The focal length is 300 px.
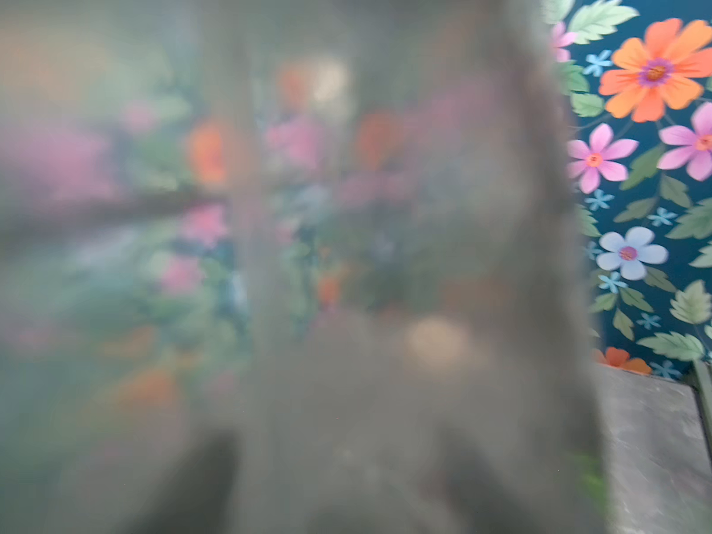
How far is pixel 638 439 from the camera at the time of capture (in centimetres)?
42.6

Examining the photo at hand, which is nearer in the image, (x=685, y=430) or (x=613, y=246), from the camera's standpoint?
(x=685, y=430)

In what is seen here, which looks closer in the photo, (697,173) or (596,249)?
(697,173)

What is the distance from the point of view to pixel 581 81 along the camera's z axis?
0.470 meters

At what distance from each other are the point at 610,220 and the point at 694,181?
101 millimetres

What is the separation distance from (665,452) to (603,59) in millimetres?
520

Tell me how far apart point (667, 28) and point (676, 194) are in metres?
0.212

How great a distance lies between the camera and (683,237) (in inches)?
18.69

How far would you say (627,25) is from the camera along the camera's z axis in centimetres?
42.7

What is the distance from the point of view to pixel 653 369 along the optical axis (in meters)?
0.548

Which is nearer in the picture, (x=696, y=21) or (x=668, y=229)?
(x=696, y=21)

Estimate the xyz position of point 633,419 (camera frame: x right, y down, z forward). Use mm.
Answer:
(413, 212, 454)

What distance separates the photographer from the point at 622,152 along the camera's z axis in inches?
18.75

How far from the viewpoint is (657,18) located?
1.347 feet

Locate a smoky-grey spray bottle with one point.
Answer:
(256,277)

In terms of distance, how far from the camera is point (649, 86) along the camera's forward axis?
43.8cm

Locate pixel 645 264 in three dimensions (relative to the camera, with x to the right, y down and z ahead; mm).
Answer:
(480, -3, 510)

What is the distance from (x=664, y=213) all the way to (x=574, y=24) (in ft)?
0.988
